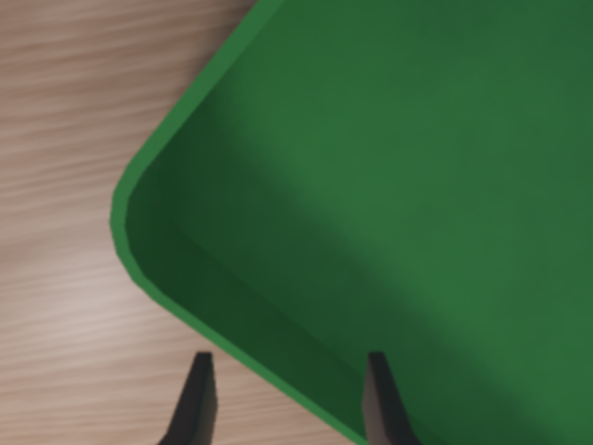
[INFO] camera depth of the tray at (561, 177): 7.7 inches.
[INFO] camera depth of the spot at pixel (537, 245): 8.2 inches.
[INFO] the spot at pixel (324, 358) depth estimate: 8.4 inches.
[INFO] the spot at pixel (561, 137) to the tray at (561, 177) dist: 0.6 inches.
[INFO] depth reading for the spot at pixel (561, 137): 7.5 inches.
